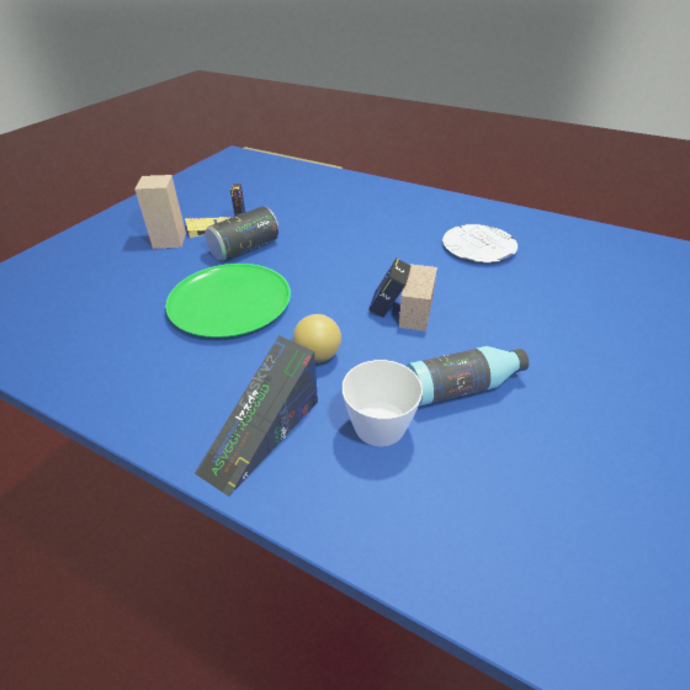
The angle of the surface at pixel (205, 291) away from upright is 89 deg.
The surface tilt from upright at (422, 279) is 90 deg.
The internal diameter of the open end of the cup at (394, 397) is 8.9 centimetres.
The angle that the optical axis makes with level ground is 42 deg.
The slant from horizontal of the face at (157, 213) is 90 deg.
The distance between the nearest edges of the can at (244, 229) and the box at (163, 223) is 6.1 centimetres.
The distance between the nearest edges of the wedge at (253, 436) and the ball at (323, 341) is 3.8 centimetres.
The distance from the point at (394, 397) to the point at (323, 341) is 11.9 centimetres.
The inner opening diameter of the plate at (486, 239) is 13.2 centimetres.
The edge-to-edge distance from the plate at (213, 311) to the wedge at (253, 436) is 11.4 centimetres.
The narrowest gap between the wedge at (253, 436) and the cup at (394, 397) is 4.2 centimetres.
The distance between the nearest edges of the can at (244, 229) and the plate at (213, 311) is 1.7 centimetres.
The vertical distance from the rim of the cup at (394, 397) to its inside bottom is 6.0 centimetres.
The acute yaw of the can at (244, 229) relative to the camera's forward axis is 49 deg.
